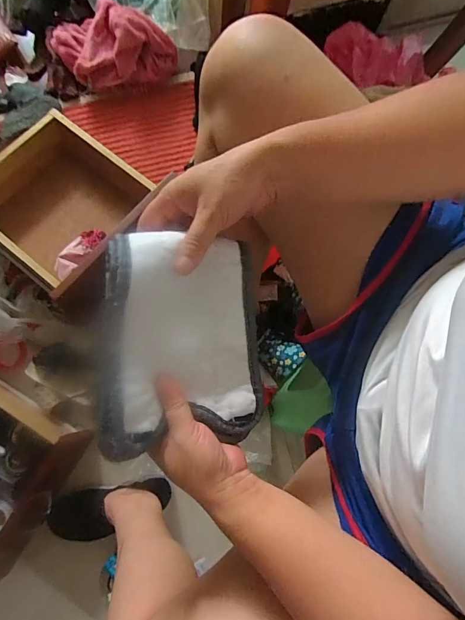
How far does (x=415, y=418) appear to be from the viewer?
0.892 feet

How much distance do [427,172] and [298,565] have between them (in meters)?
0.320

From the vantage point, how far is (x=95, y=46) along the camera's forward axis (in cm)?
80.9

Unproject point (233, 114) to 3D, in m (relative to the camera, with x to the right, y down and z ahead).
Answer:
(-0.003, -0.191, 0.391)

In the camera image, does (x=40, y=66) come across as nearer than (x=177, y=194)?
No

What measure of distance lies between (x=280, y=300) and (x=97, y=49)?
0.654m

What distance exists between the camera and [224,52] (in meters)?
0.380

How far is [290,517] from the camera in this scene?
28.8cm

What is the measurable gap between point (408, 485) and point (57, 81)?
0.998 metres

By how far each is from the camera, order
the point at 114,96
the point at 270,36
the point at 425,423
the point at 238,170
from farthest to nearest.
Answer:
the point at 114,96 > the point at 270,36 > the point at 238,170 > the point at 425,423

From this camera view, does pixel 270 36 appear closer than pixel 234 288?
No

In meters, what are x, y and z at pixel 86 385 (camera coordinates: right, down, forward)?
(-0.297, 0.155, 0.703)

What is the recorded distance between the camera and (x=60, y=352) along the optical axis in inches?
27.33

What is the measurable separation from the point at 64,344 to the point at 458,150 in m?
0.668

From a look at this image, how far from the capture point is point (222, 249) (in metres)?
0.332

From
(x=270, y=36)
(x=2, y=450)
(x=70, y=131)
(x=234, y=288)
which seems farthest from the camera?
(x=70, y=131)

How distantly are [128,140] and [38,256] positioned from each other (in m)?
0.329

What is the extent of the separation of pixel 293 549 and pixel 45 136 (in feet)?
2.688

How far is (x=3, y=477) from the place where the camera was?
616mm

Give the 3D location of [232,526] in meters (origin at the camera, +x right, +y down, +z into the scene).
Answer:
(-0.001, 0.171, 0.275)

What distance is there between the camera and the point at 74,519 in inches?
24.00

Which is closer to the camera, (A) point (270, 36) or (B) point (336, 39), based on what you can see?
(A) point (270, 36)

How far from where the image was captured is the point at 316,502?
0.379 m
